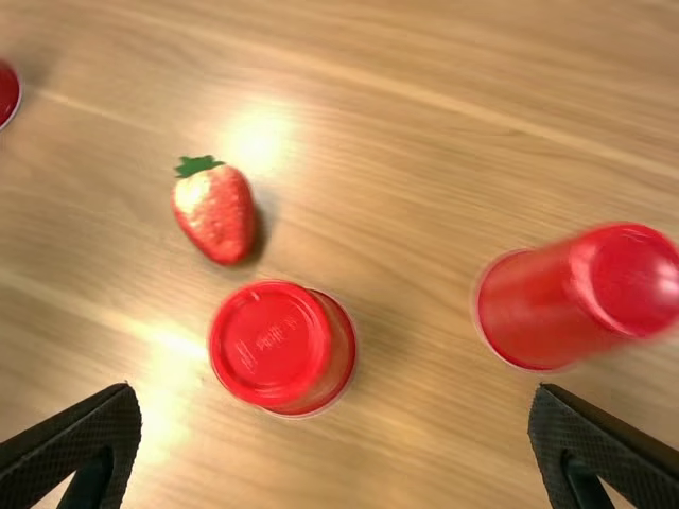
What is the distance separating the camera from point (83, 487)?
81mm

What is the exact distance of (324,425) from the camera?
300 millimetres

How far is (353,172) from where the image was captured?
0.351 metres

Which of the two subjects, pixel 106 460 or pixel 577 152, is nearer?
pixel 106 460

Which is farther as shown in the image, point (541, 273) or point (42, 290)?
point (42, 290)

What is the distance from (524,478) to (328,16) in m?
0.427

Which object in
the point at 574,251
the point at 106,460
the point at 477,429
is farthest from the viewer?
the point at 477,429

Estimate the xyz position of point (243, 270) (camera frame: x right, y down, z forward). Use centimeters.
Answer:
(-7.2, 1.2, 33.2)

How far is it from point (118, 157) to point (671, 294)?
0.407 m

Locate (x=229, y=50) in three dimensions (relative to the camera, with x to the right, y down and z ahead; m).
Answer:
(-0.097, -0.195, 0.387)

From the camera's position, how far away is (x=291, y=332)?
20.3cm

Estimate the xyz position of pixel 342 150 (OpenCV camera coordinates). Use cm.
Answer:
(0.8, -9.2, 35.7)

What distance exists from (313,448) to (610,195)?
0.313 metres

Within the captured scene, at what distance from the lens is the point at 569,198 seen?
1.117ft

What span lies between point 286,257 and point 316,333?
0.459 feet

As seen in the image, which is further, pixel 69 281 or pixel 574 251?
pixel 69 281

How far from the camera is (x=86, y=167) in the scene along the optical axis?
360mm

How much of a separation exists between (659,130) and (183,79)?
42.8 cm

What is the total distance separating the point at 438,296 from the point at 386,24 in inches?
10.35

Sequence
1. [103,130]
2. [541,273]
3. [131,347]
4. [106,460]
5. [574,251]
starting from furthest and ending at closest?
[103,130]
[131,347]
[541,273]
[574,251]
[106,460]

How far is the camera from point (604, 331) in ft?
0.687

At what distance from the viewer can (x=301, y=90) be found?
373 millimetres

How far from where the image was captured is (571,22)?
0.385 metres
